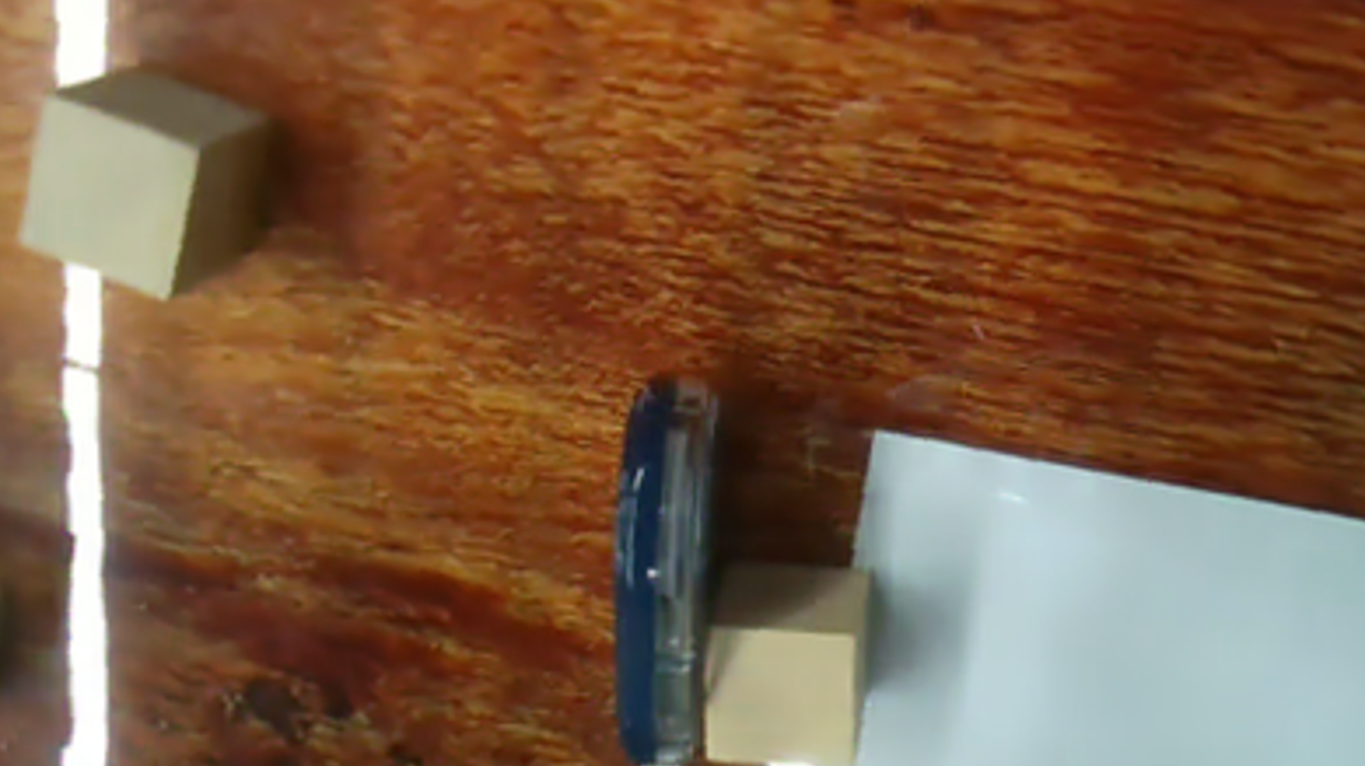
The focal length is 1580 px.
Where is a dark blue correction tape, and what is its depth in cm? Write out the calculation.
Location: (666, 522)
Opposite edges: (618, 578), (706, 581)
Apparent size = sqrt((706 - 618)**2 + (581 - 578)**2) = 88 px
Actual size ~ 1.6 cm
Depth = focal length * actual size / apparent size = 1580 * 1.6 / 88 = 28.7 cm
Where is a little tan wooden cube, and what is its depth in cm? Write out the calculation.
Location: (152, 155)
Opposite edges: (116, 279), (181, 84)
Apparent size = sqrt((181 - 116)**2 + (279 - 84)**2) = 206 px
Actual size ~ 4.0 cm
Depth = focal length * actual size / apparent size = 1580 * 4.0 / 206 = 30.7 cm
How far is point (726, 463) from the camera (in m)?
0.33
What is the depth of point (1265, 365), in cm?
31.1
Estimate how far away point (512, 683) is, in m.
0.35
